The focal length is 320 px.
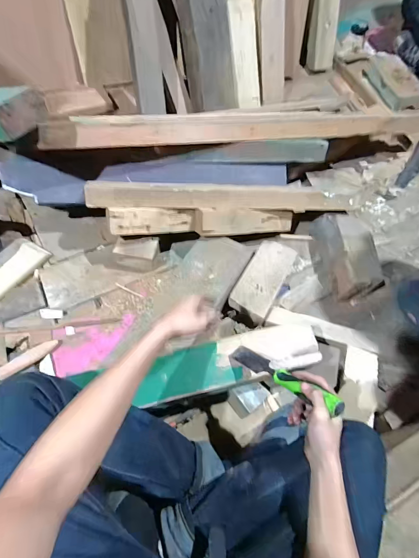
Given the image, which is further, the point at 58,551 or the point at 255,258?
the point at 255,258

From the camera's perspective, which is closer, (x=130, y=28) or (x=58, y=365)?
(x=58, y=365)

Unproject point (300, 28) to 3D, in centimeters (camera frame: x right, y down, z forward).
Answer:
(40.1, -108.5, 151.6)

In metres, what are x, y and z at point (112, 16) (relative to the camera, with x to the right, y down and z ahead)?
(-0.370, -0.999, 1.342)

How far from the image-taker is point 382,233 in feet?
3.634

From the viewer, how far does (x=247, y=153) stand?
996 millimetres

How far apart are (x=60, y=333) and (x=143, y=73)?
889 mm

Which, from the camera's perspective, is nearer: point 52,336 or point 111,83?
point 52,336

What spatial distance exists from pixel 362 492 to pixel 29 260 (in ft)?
3.137

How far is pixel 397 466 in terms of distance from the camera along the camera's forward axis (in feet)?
2.101

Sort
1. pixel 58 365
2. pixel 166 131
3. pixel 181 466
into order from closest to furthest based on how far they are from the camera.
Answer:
pixel 181 466
pixel 58 365
pixel 166 131

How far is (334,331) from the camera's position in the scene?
2.800ft

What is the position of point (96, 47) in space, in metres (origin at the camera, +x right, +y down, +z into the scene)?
(-0.442, -0.898, 1.359)

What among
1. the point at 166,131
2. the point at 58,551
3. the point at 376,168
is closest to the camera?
the point at 58,551

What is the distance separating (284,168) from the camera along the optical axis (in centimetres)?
101.0

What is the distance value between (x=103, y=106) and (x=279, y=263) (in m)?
0.917

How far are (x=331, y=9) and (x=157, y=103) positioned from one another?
97.9 cm

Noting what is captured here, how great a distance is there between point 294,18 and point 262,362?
1575 millimetres

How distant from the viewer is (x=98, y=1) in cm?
129.5

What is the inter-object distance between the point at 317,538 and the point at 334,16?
1.928m

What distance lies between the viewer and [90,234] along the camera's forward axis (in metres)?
1.015

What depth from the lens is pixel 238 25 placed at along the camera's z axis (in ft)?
4.039

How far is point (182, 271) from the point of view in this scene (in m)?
0.875
